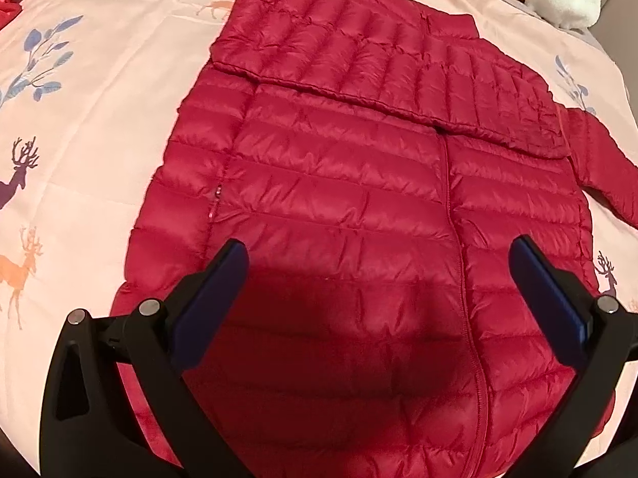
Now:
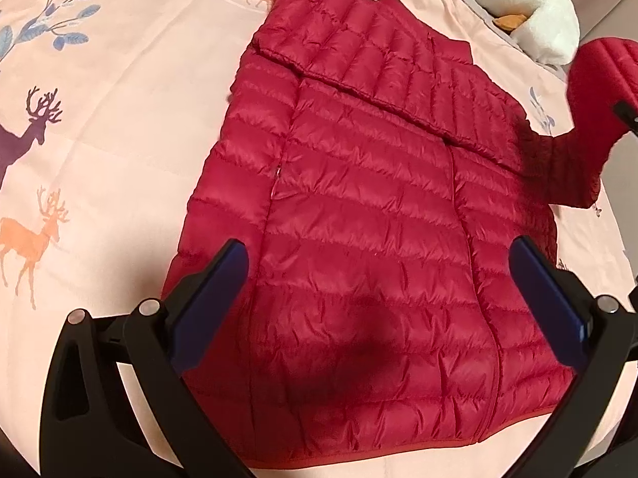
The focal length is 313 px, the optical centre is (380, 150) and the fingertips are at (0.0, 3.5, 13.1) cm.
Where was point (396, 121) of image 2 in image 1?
[370, 115]
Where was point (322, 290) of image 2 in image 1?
[255, 326]
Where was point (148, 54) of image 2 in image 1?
[111, 90]
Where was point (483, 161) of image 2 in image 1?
[490, 148]
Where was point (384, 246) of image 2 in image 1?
[337, 269]
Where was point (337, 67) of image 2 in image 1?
[295, 66]
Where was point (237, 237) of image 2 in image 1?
[174, 265]
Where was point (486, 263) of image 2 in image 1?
[485, 278]
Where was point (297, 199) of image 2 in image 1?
[237, 220]
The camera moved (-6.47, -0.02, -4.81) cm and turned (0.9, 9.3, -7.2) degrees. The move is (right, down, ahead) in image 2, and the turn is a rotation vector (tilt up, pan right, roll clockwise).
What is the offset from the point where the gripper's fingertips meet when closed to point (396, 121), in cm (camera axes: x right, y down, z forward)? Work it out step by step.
Match in image 1: (370, 115)
Lens distortion: small
Without the rotation = (370, 115) rotated by (-0.9, -9.3, 7.2) degrees = (323, 115)
Disparity in x = 323 − 396 = -73 px
Pixels from centre = 323 − 380 = -57 px
Depth = (focal length × move right − pixels from centre × move ahead) / disparity = (313 × (-6.47) − (-57) × (-4.81)) / (-73) = (-2025.11 − 274.17) / (-73) = -2299.28 / (-73) = 31.5 cm
Right of the camera = (x − centre x) × depth / focal length = (396 − 380) × 31.5 / 313 = 1.6 cm
Down from the camera = (y − centre y) × depth / focal length = (121 − 150) × 31.5 / 313 = -2.9 cm
Offset = (right, down, depth) − fingertips = (1.6, -2.9, 31.5) − (0.0, 3.5, 13.1) = (1.6, -6.4, 18.4) cm
Would closing now pinch that exact spot? no
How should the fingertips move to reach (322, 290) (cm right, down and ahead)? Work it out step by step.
Match in image 1: (255, 326)
Lens distortion: too large to triangulate
Depth ≈ 17.4 cm
Right of the camera ≈ -3.5 cm
Down from the camera ≈ 8.5 cm
Offset = (right, down, depth) − fingertips = (-3.5, 8.5, 17.4) − (0.0, 3.5, 13.1) = (-3.5, 5.0, 4.3) cm
Would closing now pinch that exact spot? no
